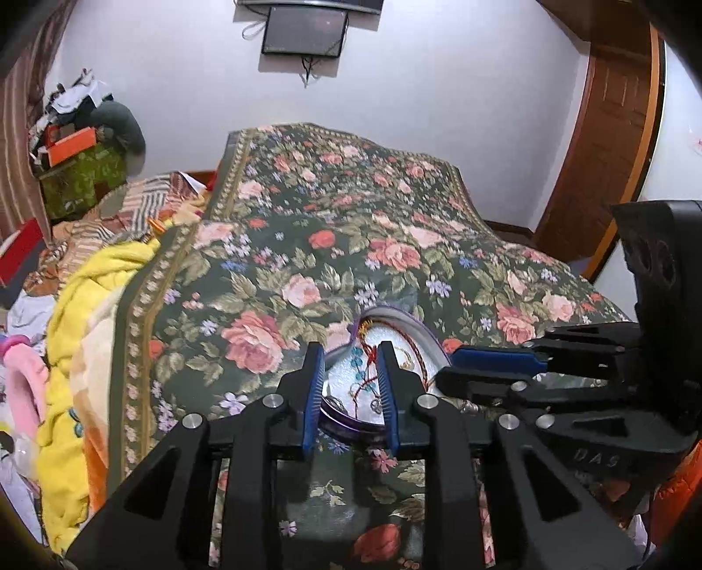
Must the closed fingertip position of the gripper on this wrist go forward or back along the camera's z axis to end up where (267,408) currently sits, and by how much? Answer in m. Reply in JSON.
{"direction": "back", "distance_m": 0.055}

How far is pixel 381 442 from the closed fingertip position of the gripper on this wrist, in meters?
0.08

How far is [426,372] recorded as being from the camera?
0.18m

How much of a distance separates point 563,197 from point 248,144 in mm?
2207

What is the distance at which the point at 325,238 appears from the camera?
0.28 metres

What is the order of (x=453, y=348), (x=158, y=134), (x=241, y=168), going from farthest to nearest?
(x=158, y=134), (x=241, y=168), (x=453, y=348)

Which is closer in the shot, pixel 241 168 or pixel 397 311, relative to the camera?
pixel 397 311

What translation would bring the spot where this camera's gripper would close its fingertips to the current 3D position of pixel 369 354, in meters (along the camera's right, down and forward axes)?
(0.012, 0.015, 0.052)

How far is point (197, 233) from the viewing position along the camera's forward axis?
11.14 inches

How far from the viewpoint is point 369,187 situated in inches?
23.57

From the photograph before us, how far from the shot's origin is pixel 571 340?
0.405 ft

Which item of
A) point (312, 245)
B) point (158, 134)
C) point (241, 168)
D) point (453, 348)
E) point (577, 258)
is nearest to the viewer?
point (453, 348)

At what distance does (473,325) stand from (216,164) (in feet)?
5.12

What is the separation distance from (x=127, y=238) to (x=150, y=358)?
61.7 cm

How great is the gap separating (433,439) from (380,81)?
158.4cm

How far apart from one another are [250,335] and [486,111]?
186.7cm

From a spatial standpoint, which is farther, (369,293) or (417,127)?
(417,127)

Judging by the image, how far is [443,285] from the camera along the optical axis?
26.2 centimetres

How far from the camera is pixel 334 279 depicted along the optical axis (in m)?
0.25

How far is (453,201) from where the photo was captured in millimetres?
758

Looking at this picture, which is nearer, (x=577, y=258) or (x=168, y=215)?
(x=168, y=215)

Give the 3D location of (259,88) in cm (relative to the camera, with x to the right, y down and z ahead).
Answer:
(-48.3, -100.9, 107.7)

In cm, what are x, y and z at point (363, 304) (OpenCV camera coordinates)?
(1.0, 1.9, 24.3)

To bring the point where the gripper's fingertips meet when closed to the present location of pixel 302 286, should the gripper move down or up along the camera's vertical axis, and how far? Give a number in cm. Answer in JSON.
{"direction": "up", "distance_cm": 3.1}

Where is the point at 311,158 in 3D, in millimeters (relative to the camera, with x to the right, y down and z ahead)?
(-107, -329, 654)

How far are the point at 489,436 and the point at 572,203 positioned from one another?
226.8 cm

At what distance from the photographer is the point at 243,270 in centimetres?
24.6
